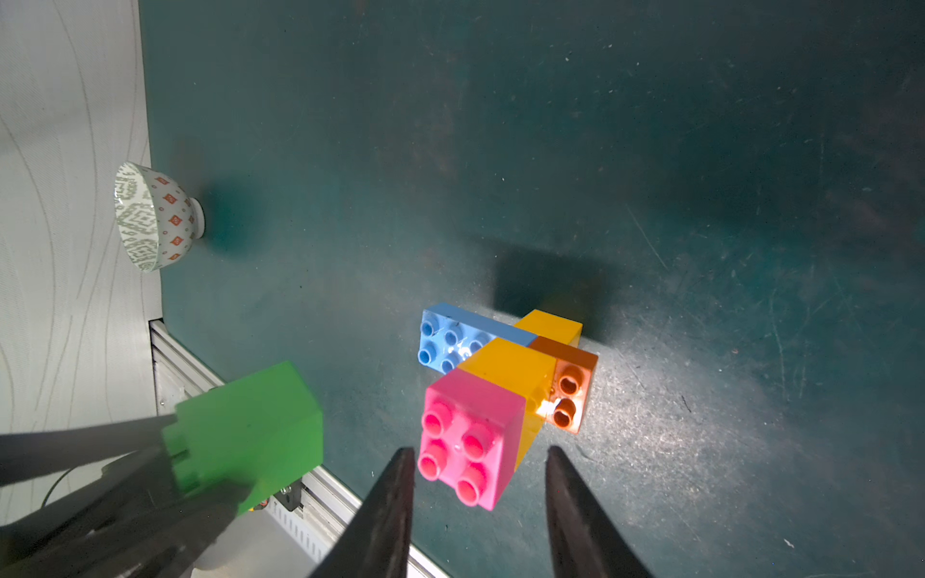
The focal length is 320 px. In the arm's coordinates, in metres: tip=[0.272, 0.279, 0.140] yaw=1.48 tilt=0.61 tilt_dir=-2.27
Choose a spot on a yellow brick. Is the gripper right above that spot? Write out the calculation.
Yellow brick: pixel (511, 364)
Where the gripper would land: (491, 444)
Gap right in the image ≈ -0.008 m, ignoring height (the point only appears right of the landing spot because of the viewpoint)
Gap up in the image ≈ 0.012 m
Image right, in the arm's axes = (cos(yaw), sin(yaw)) = (cos(1.48), sin(1.48)) = (0.091, 0.996)
Image up, in the arm's axes = (-sin(yaw), cos(yaw)) = (-0.996, 0.091)
Move = gap right × image right + gap up × image up = -0.008 × (0.091, 0.996) + 0.012 × (-0.996, 0.091) = (-0.013, -0.007) m
Target = tip + move = (0.272, 0.279) + (-0.013, -0.007) = (0.259, 0.272) m
Distance to move = √((-0.013)² + (-0.007)²) = 0.015 m
Lined up (within 0.02 m)? 0.015 < 0.02, so yes
